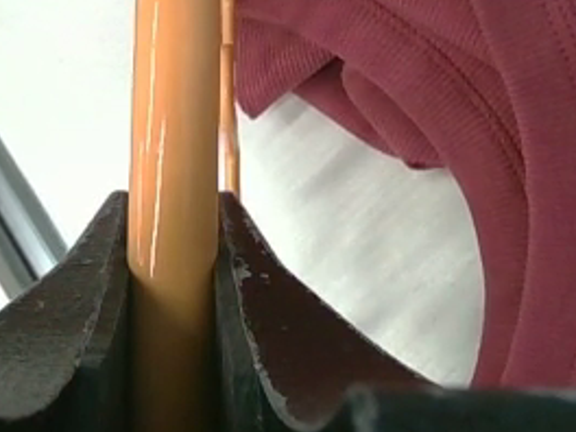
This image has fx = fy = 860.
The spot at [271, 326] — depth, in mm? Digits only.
93
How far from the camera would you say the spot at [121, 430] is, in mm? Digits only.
101
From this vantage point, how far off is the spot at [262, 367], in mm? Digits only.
81
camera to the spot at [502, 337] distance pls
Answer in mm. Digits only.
217
